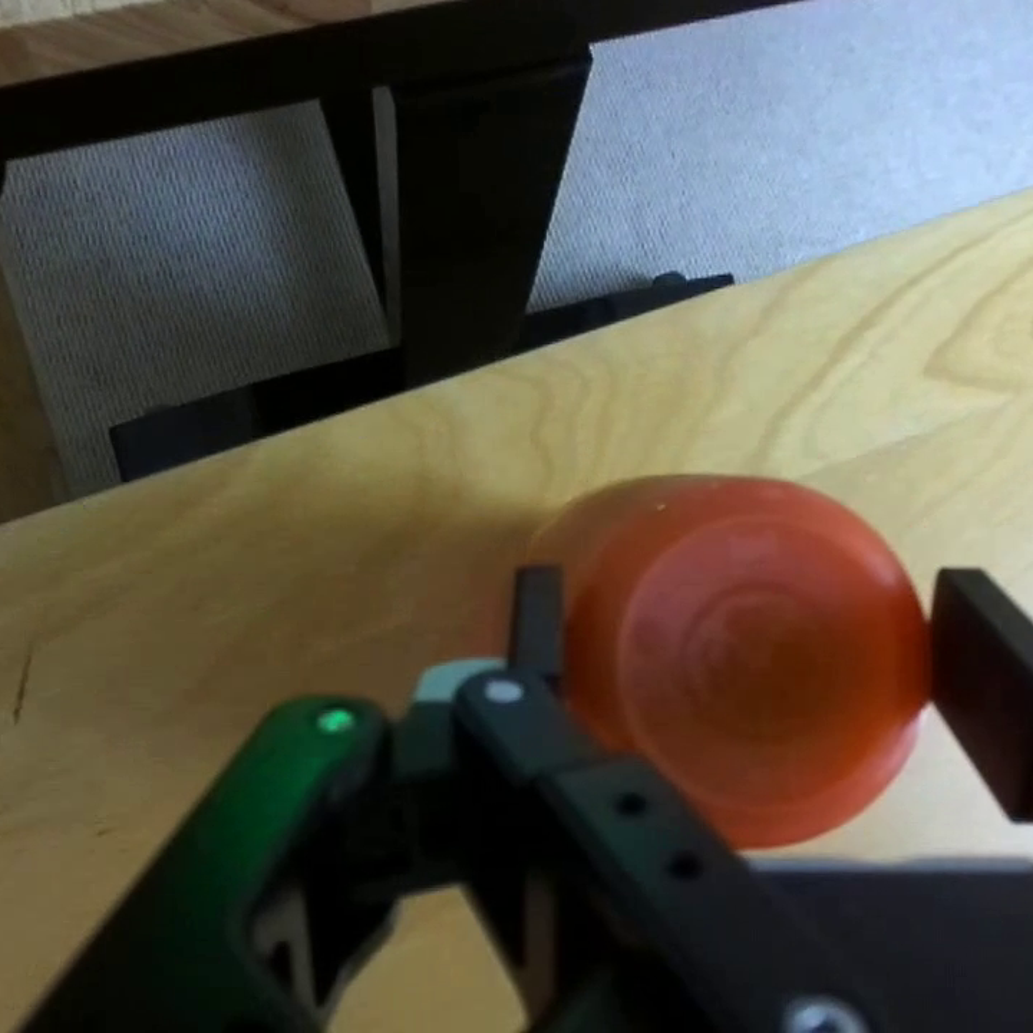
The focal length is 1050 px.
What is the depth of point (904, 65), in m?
1.289
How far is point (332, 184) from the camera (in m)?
1.154
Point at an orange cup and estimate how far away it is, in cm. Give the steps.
Location: (743, 633)
Edges: (697, 476), (792, 840)
Size in the image = sqrt((792 - 697)^2 + (840 - 476)^2) = 376 px
Physical size ≈ 5.8 cm
Depth = focal length * physical size / size in the image = 1050 * 5.8 / 376 = 16.2 cm
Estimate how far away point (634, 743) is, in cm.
15.6
